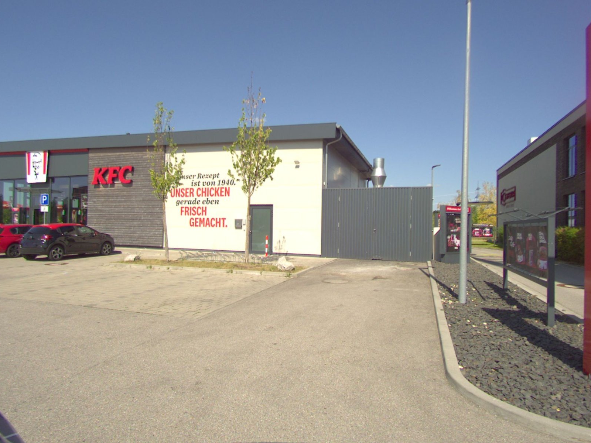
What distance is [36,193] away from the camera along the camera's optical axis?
22.1m

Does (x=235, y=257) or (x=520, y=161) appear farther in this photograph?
(x=520, y=161)

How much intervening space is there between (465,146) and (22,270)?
525 inches

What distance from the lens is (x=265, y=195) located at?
17335 mm

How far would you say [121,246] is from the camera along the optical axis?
20182mm

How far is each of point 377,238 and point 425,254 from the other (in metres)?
1.95

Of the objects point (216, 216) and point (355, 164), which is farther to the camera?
point (355, 164)

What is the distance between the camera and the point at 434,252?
15.5 metres

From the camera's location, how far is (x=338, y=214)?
16272mm

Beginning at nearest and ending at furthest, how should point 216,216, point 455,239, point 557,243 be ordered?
point 557,243 → point 455,239 → point 216,216

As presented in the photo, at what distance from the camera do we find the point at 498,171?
1467 inches

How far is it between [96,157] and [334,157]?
13.7 metres

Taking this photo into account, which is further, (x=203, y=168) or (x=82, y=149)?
(x=82, y=149)

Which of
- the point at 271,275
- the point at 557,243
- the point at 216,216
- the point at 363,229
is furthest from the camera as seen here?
the point at 216,216

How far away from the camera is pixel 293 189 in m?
16.9

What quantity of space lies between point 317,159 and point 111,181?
1186cm

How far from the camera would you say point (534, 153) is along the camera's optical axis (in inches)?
995

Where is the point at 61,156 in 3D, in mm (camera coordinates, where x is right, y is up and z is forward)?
(-14254, 3830, 21588)

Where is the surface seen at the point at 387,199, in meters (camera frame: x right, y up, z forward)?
(3.82, 0.88, 15.64)

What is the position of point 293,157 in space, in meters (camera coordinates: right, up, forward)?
(-0.10, 2.84, 16.92)

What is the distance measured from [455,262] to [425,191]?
2974 mm

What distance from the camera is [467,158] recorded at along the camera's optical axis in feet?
24.0

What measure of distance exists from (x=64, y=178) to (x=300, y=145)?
1512 cm
